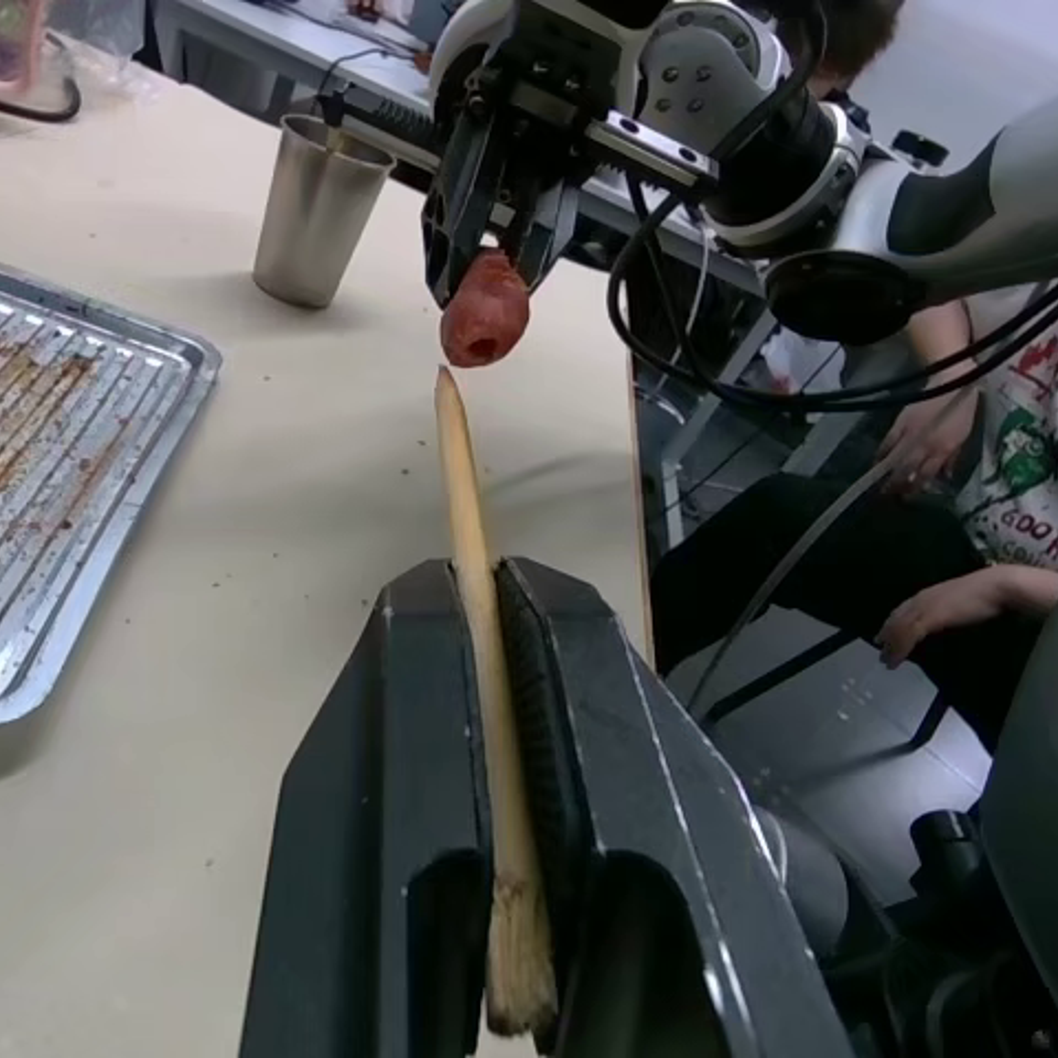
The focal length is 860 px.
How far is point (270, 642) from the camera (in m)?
0.26
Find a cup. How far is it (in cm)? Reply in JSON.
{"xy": [318, 210], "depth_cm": 43.0}
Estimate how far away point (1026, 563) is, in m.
1.18
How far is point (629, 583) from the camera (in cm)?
36.2
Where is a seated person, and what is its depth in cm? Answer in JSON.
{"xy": [977, 549], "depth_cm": 125.2}
